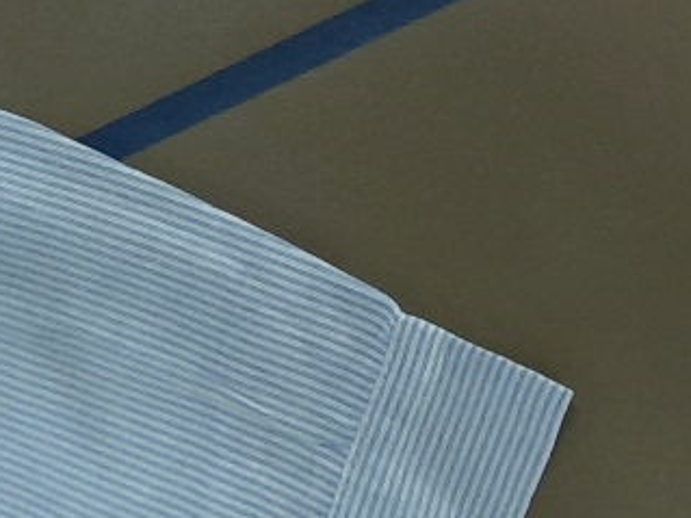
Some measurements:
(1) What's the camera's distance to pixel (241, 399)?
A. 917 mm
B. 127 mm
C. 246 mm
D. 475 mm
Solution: C.
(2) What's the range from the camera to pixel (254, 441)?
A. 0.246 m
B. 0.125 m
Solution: A.
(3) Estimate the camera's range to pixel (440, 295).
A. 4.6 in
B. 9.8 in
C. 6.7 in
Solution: B.
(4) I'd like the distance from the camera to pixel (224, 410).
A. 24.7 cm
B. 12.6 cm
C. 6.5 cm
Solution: A.
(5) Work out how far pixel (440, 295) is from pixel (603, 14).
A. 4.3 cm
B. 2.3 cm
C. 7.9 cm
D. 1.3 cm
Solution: C.
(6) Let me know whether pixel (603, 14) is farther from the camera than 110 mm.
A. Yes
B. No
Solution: A.
